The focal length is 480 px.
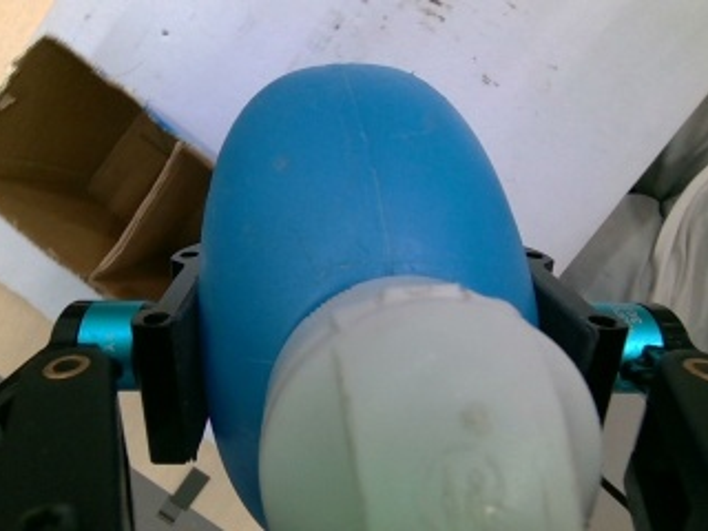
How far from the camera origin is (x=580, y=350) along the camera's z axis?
0.086 m

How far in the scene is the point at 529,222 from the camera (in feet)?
1.456

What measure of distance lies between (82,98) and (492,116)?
0.329 meters

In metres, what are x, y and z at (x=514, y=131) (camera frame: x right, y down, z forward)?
(0.140, -0.118, 0.433)

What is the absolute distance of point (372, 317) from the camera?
62mm

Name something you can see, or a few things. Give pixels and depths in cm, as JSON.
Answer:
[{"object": "white cap", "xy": [432, 408], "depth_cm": 5.4}, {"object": "bottle", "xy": [355, 222], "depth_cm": 8.0}]

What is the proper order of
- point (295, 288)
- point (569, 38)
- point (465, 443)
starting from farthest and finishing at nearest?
point (569, 38) > point (295, 288) > point (465, 443)

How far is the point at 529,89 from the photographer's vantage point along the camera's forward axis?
43.0 cm

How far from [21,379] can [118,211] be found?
392 mm

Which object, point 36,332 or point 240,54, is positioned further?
point 36,332

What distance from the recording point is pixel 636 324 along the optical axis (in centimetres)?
9.3

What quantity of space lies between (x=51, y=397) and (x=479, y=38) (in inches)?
17.48

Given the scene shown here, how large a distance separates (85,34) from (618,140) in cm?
47.6

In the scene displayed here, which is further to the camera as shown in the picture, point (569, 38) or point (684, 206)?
point (684, 206)

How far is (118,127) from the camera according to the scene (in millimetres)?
391

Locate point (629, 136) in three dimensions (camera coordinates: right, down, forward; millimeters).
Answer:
(241, -114, 441)

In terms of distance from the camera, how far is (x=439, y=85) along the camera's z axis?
0.424m

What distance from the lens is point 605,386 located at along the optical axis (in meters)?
0.086
